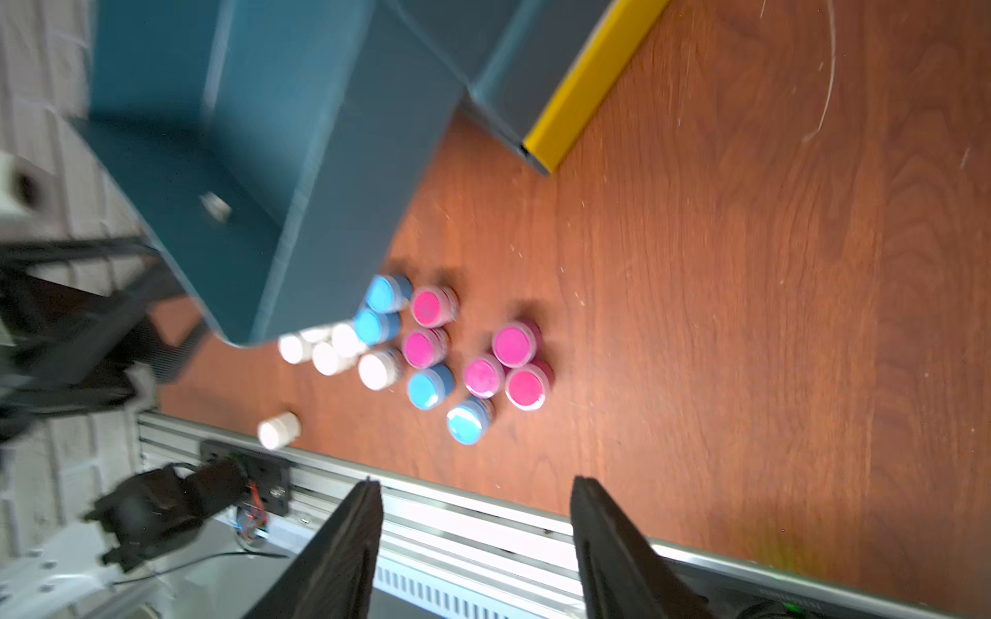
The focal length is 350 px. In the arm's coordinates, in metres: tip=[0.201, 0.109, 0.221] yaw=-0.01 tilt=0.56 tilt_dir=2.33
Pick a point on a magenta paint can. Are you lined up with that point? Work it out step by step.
Magenta paint can: pixel (435, 302)
Spot straight below the gripper: (586, 354)
Gap right in the picture ≈ -0.127 m
Gap up in the picture ≈ 0.039 m
Picture right, in the arm's axes = (cos(yaw), sin(yaw)) = (cos(-0.01), sin(-0.01)) = (1.000, -0.010)
Picture up, in the arm's axes = (-sin(yaw), cos(yaw)) = (0.010, 1.000)
Move = gap right × picture right + gap up × picture up = -0.127 × (1.000, -0.010) + 0.039 × (0.010, 1.000) = (-0.127, 0.040) m
Target = tip + move = (0.201, 0.109) + (-0.127, 0.040) = (0.074, 0.149) m
Distance to move = √((-0.127)² + 0.040²) = 0.133 m
Lined up (within 0.02 m)? 0.133 ≥ 0.02, so no
